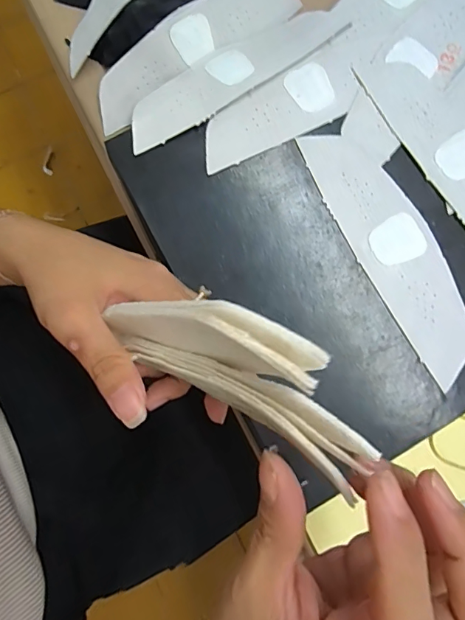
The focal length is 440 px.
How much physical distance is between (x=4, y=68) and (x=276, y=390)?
1.292m

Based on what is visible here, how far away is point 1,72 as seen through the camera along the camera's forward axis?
1.071 metres

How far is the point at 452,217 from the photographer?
1.051 ft

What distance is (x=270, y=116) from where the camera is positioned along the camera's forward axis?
32.1cm

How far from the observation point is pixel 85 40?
0.325 metres

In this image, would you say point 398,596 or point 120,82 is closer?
point 398,596

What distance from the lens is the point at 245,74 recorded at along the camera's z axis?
0.317 meters

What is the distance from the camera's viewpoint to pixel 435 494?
16.7 cm

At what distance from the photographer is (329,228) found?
322 mm

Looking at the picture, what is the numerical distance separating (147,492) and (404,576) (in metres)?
0.338

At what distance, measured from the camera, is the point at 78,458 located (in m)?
0.404

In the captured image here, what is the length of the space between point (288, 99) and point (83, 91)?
0.175m

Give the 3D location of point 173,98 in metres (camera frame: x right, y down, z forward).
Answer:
(-0.046, -0.168, 0.318)

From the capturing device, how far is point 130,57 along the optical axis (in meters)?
0.321

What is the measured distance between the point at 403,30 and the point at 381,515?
0.343 m

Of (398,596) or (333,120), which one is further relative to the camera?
(333,120)

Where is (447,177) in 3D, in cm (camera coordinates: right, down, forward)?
(16.1, -10.2, 31.8)

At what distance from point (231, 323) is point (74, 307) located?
0.330 ft

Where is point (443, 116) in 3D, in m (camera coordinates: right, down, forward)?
(0.163, -0.152, 0.318)

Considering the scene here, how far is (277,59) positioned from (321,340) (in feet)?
0.722
